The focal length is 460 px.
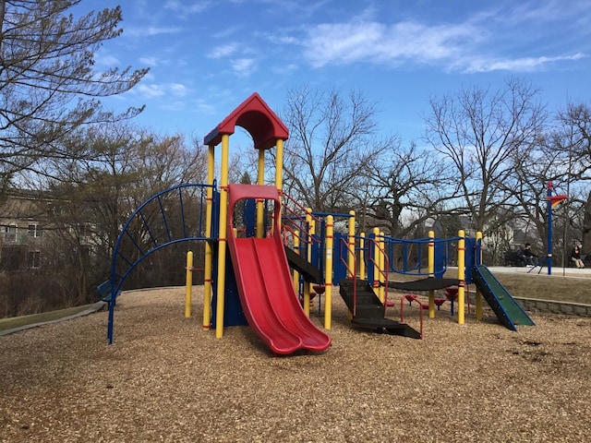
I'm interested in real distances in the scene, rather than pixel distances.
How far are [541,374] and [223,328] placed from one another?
14.5ft

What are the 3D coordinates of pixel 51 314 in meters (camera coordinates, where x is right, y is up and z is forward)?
(-5.62, -2.14, 10.48)

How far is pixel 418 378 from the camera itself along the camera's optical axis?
504cm

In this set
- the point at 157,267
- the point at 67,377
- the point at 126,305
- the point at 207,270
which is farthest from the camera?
the point at 157,267

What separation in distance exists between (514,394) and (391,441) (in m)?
1.86

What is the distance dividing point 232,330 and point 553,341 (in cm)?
512

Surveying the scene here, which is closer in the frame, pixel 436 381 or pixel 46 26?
pixel 436 381

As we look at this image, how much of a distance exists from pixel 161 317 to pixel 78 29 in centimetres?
577

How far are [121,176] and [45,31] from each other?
26.4 ft

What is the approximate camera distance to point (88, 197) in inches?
488

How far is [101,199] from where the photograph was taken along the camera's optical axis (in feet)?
45.8

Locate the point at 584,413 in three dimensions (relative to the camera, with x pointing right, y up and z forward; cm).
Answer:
(255, -169, 402)

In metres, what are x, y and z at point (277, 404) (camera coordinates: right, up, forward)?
(-0.16, -1.68, 4.16)

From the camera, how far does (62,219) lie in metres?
15.1

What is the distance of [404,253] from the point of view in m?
9.80

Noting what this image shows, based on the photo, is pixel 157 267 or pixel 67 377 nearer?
pixel 67 377

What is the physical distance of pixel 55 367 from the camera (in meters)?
5.28

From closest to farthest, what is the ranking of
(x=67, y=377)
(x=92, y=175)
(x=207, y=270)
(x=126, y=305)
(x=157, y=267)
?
1. (x=67, y=377)
2. (x=207, y=270)
3. (x=126, y=305)
4. (x=92, y=175)
5. (x=157, y=267)

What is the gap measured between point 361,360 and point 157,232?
19.2m

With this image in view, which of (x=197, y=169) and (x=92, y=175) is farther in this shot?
(x=197, y=169)

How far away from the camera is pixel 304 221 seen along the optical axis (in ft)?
29.1

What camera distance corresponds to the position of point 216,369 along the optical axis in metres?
5.34

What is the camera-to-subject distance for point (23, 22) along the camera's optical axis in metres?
8.16
